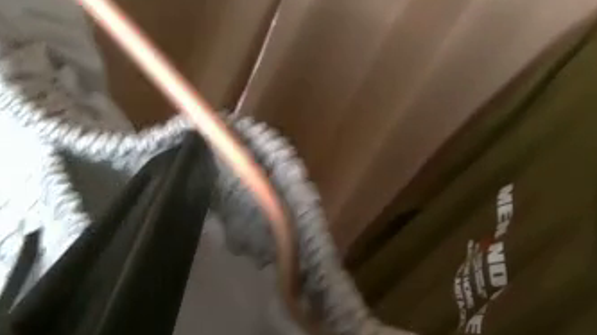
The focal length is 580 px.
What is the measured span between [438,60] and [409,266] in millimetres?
234

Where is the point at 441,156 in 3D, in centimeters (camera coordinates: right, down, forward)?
(17.5, -1.2, 69.3)

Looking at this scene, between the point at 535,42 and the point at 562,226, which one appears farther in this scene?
the point at 535,42

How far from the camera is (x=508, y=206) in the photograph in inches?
19.62

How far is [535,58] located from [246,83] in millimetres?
378

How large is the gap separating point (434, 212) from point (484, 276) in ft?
0.599

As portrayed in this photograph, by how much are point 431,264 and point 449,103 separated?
0.618ft

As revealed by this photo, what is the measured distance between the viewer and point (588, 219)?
37.8 cm

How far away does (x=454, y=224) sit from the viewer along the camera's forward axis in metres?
0.603

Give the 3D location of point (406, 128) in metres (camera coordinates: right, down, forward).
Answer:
(0.132, -0.047, 0.702)

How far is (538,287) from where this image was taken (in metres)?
0.393

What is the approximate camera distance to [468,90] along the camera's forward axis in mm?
641

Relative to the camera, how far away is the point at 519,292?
1.354ft

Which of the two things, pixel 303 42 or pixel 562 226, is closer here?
pixel 562 226

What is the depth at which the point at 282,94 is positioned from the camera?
78.0cm

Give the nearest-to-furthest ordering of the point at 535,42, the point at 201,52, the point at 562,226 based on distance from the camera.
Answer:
the point at 562,226
the point at 535,42
the point at 201,52

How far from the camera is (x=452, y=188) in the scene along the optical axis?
0.641m

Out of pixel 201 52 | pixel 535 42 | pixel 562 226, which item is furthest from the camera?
pixel 201 52

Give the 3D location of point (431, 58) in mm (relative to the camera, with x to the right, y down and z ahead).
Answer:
(148, -120, 637)

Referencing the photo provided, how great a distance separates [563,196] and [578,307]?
108 millimetres

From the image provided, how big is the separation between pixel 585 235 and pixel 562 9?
0.905ft

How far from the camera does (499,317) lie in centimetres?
42.0
